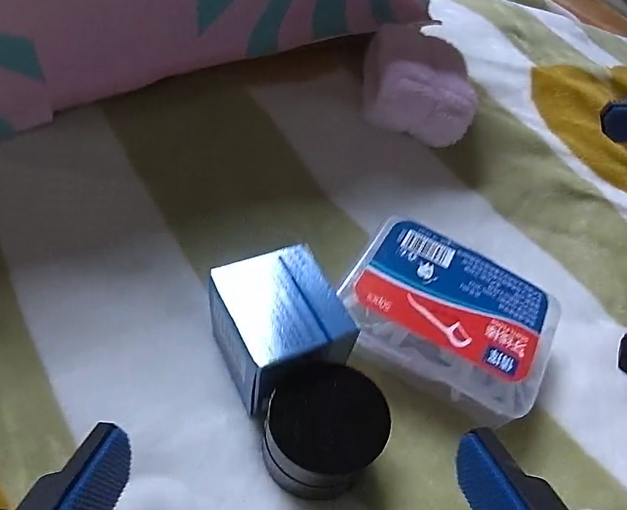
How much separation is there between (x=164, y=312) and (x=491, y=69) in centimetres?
25.5

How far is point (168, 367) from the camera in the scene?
0.144 meters

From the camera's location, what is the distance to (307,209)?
0.193 m

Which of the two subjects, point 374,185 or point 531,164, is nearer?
point 374,185

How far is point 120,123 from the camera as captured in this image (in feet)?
0.644

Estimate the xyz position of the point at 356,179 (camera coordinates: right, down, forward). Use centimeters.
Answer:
(2.0, -3.5, 20.7)

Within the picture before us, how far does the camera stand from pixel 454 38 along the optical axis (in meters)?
0.284

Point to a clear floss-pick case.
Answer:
(456, 316)

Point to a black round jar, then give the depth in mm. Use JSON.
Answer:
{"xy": [328, 429], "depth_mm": 115}

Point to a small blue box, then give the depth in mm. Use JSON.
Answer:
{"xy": [280, 316], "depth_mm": 129}

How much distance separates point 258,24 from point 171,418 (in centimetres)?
18.7

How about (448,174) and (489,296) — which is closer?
(489,296)

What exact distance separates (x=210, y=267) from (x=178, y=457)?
0.237 ft

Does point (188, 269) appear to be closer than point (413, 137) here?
Yes

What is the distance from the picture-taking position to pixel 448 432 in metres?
0.142

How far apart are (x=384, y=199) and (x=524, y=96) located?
14.4 centimetres

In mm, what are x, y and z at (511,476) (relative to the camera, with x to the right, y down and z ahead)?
(44, 47, 83)

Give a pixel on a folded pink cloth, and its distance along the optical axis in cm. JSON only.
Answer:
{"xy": [419, 89], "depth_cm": 19.7}

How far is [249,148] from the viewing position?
0.204m

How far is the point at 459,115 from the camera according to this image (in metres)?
0.204

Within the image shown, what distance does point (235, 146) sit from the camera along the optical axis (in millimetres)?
203
